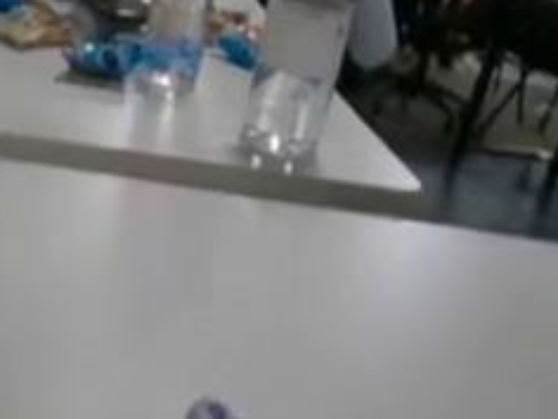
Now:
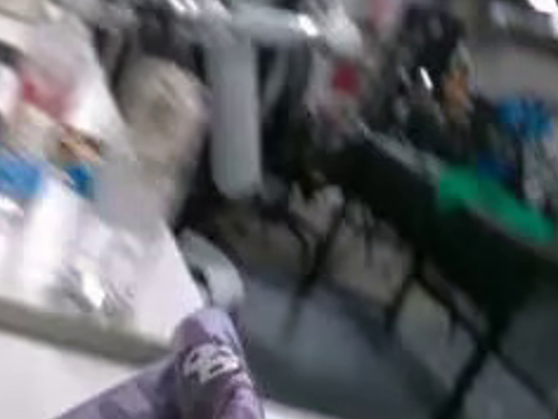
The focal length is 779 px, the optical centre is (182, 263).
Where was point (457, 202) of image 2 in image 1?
out of view
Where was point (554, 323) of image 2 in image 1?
out of view
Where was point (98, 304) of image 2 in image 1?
[279, 155]
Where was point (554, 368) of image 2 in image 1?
out of view
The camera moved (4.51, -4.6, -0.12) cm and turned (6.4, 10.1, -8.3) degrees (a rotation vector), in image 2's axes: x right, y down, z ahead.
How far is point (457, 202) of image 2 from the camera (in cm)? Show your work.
In image 1: out of view, so can't triangulate
Depth by eye ≈ 241.7 cm
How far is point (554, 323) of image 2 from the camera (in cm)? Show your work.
In image 1: out of view, so can't triangulate
Depth by eye ≈ 234.4 cm
